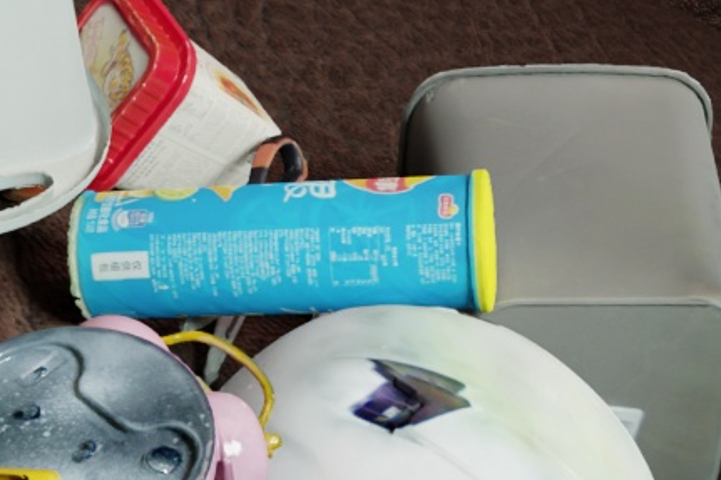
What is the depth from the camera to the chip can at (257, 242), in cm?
78.3
